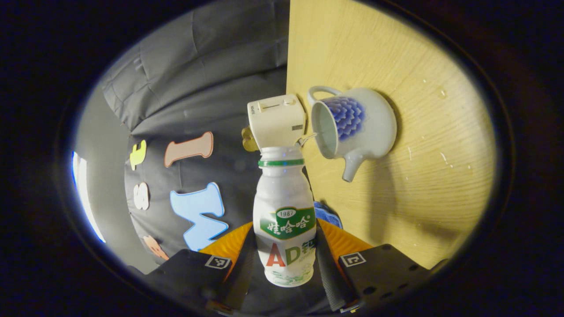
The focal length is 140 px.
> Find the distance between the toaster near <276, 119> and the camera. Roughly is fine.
It's about 0.36 metres away.
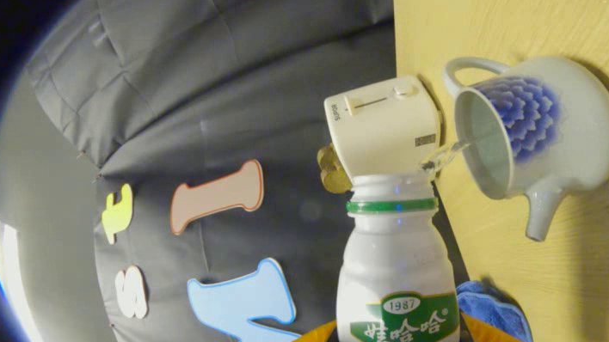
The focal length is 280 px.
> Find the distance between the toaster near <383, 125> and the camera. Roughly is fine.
It's about 0.36 metres away.
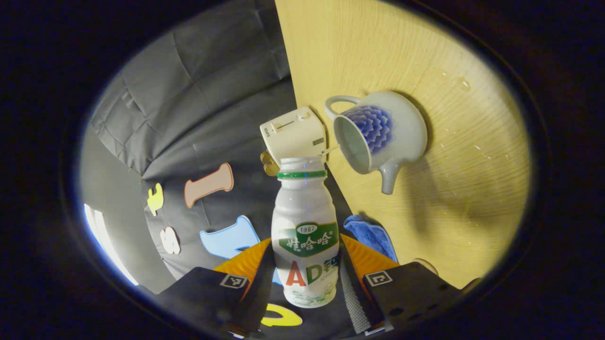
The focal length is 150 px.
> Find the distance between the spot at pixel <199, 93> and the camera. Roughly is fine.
It's about 0.50 metres away.
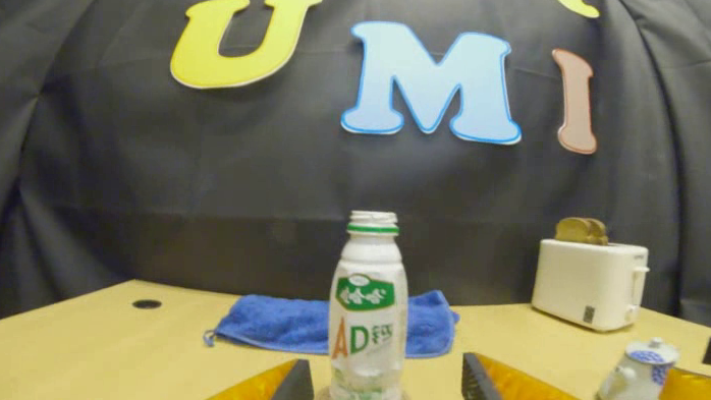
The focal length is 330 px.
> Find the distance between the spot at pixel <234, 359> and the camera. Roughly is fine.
It's about 0.34 metres away.
